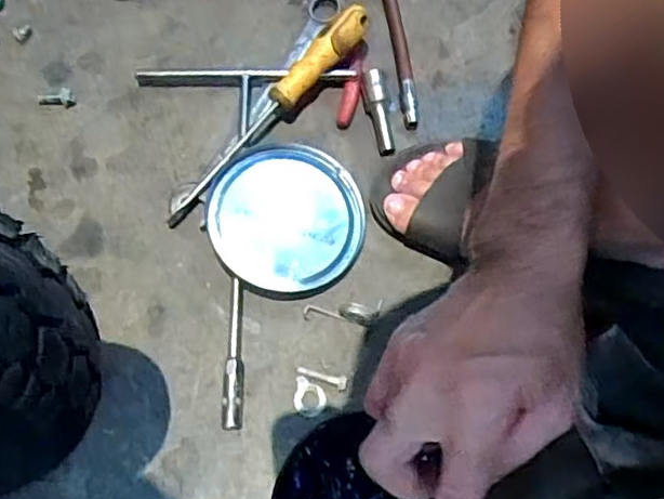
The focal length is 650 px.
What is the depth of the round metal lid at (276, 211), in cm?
53.4
